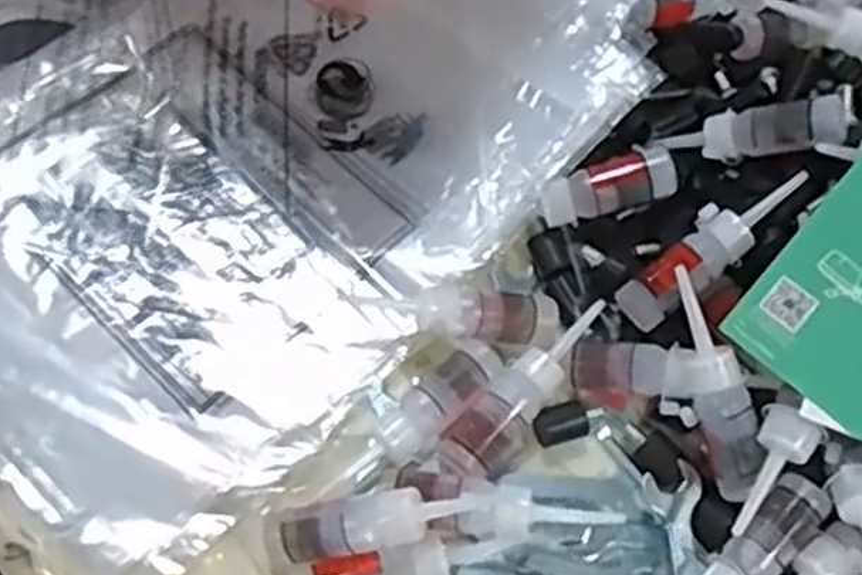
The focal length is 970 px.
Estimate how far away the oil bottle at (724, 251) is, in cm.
48.2
